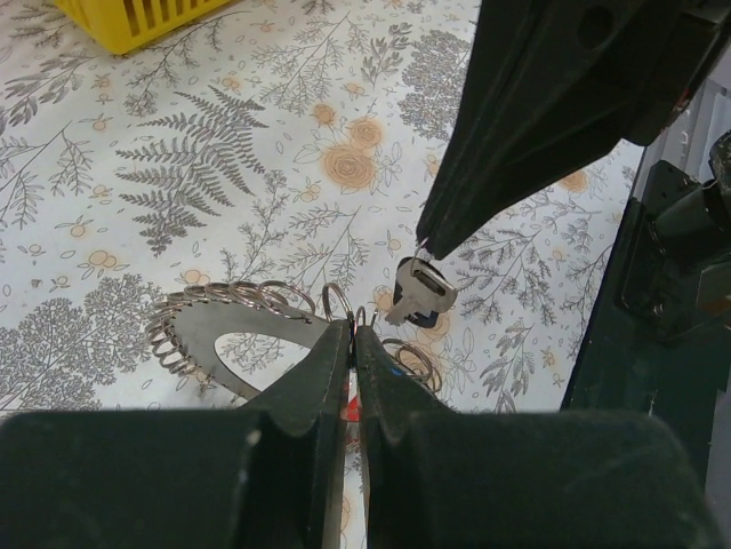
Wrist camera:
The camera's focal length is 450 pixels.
please estimate depth for the spot at pixel <40, 25>
a: 29.2 inches
b: 13.7 inches
b: 13.7 inches
please estimate depth for the key @ <419, 286>
a: 4.8 inches
b: 6.8 inches
c: 9.5 inches
d: 13.5 inches
b: 6.8 inches
please estimate depth for the spot at pixel <609, 208>
a: 11.4 inches
b: 16.8 inches
b: 16.8 inches
please estimate depth for the spot at pixel <584, 277>
a: 7.2 inches
b: 15.1 inches
b: 15.1 inches
